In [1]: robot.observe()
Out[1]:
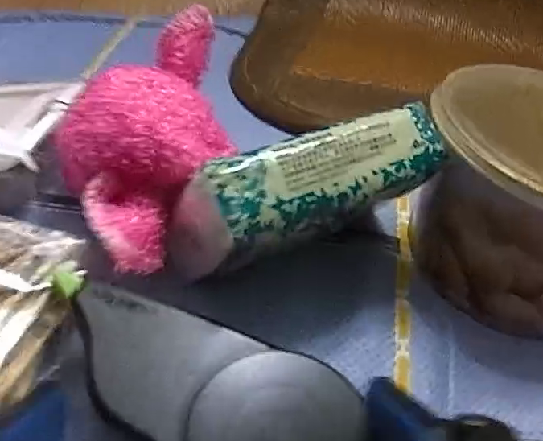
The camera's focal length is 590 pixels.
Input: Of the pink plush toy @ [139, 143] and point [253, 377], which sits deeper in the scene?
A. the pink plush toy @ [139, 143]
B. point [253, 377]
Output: A
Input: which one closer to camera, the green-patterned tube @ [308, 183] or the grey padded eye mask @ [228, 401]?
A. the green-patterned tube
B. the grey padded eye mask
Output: B
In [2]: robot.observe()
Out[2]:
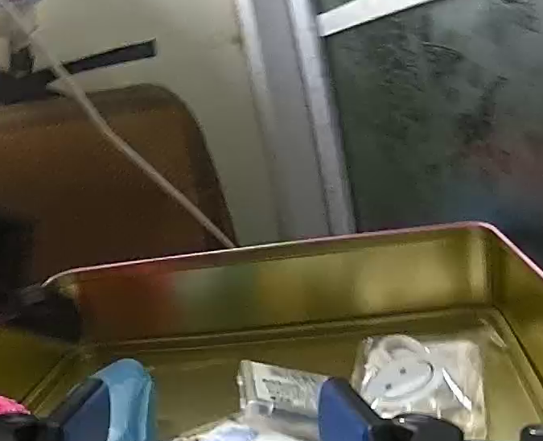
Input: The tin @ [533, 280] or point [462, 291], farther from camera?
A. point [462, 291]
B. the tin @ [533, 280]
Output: A
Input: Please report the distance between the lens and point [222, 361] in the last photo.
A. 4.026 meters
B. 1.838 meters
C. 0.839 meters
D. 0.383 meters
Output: D
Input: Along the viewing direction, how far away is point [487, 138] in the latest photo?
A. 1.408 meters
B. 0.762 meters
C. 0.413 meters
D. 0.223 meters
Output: C
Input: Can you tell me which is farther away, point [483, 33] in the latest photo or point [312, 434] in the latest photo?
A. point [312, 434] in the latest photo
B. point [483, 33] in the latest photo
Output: B
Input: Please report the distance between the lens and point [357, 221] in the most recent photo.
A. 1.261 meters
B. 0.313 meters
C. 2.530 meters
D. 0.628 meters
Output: D
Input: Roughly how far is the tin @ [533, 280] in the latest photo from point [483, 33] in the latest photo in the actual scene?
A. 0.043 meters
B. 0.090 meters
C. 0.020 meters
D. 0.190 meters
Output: D
